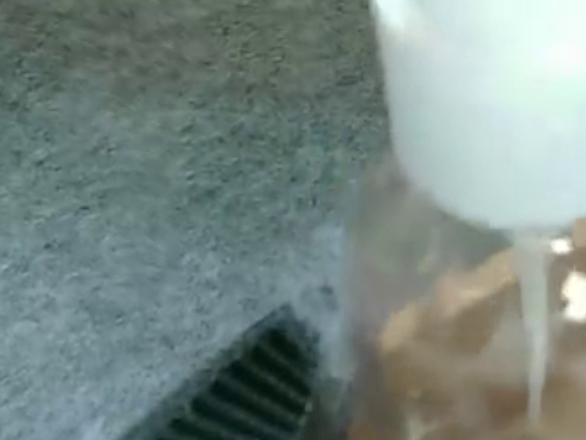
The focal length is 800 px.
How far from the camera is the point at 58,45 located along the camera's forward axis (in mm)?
296

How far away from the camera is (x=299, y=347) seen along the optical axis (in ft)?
0.36

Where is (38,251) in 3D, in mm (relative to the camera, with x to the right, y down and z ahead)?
(-67, 8, 229)

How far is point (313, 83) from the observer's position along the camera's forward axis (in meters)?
0.25

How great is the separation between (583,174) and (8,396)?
16.9cm

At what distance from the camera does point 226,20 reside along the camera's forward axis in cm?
28.6

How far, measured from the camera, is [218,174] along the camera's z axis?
0.23 m

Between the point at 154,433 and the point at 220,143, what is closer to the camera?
the point at 154,433

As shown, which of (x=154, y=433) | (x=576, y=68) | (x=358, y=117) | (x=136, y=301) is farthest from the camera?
(x=358, y=117)

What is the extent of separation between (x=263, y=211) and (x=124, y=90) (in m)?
0.08

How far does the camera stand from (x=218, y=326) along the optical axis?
19.7 centimetres

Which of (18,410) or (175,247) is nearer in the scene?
(18,410)

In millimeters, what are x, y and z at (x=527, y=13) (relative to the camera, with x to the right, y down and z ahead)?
(16, -14, 53)

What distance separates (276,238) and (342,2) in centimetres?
10.6

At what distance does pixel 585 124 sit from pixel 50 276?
0.18 m

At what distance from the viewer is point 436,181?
0.223 feet

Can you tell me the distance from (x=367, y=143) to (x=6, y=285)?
0.333 feet

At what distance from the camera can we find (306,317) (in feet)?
0.38

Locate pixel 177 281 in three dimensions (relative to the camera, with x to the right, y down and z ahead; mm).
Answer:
(-28, 15, 210)

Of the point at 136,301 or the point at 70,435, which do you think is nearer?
the point at 70,435

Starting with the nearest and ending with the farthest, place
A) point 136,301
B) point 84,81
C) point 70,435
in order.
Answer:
point 70,435
point 136,301
point 84,81

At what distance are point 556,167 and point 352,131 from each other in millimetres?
172

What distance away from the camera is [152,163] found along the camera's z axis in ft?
0.80
